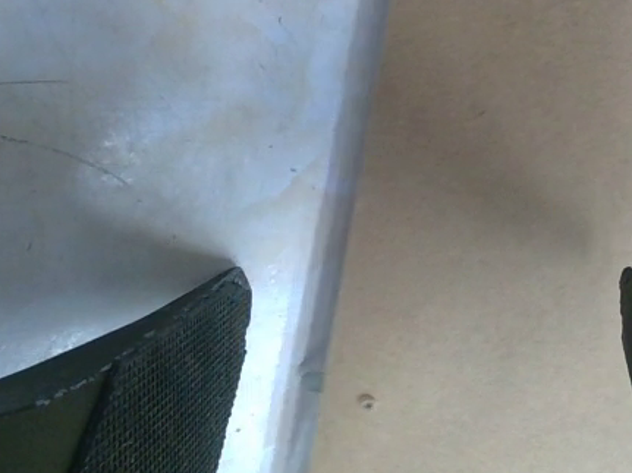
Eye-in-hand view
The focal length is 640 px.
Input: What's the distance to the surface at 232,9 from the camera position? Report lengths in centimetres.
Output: 11.9 centimetres
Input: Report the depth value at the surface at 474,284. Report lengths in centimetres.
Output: 17.5 centimetres
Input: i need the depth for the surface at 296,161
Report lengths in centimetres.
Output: 14.8 centimetres
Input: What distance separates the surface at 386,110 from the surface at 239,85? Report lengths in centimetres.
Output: 4.0 centimetres
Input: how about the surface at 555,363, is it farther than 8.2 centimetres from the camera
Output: Yep
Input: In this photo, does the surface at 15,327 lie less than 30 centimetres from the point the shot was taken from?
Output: Yep
